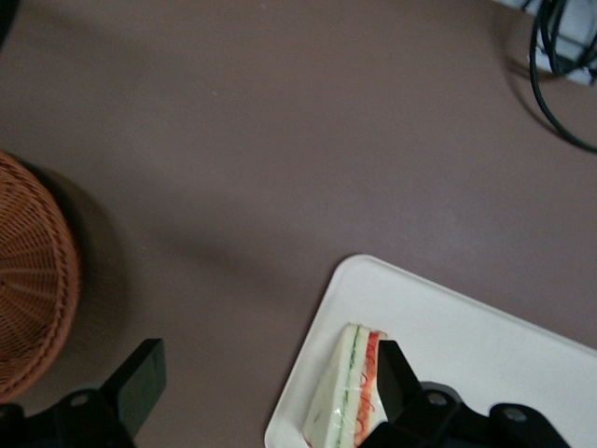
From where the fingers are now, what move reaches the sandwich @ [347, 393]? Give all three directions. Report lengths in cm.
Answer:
6.0 right; 14.4 down; 17.7 forward
